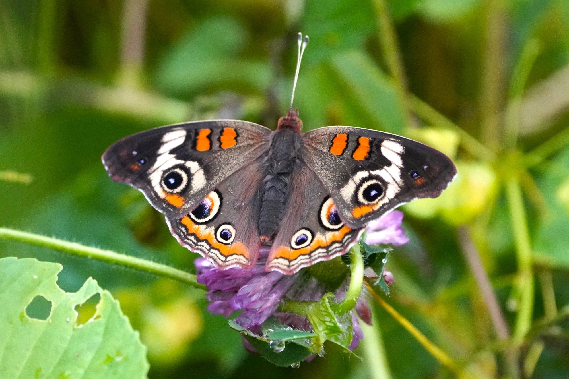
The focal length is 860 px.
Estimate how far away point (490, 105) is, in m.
0.200
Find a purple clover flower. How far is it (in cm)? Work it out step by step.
Location: (280, 285)
Endpoints: (208, 304), (408, 239)
Span in the image = sqrt((408 - 208)^2 + (304 - 239)^2) = 210 px
Real span: about 3.0 cm
Distance = focal length * real span / span in the image = 860 * 3.0 / 210 = 12.3 cm
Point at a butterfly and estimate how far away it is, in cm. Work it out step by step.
Location: (273, 184)
Endpoints: (108, 173), (446, 184)
Span in the image = sqrt((446 - 108)^2 + (184 - 173)^2) = 338 px
Real span: about 5.1 cm
Distance = focal length * real span / span in the image = 860 * 5.1 / 338 = 13.0 cm
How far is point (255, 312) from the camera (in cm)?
11.8
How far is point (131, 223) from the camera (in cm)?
18.0
